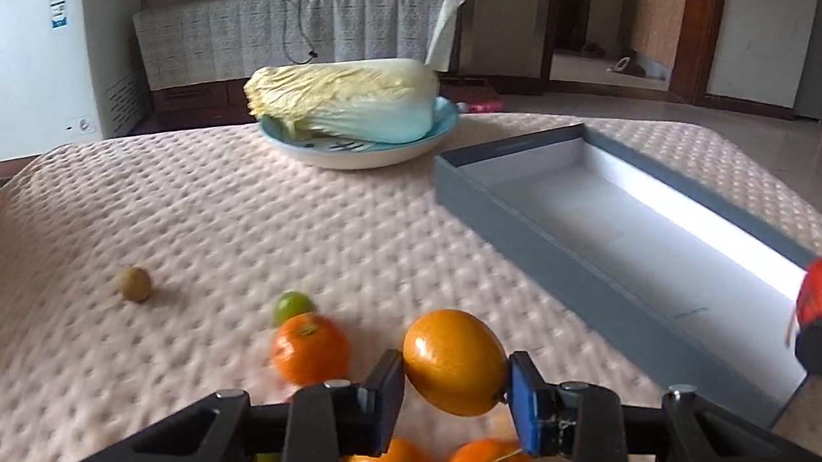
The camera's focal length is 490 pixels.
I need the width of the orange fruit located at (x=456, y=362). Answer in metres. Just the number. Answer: 0.035
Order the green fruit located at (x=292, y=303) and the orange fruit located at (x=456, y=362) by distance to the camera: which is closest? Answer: orange fruit
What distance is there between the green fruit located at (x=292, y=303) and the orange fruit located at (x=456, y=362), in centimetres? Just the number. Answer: 14.7
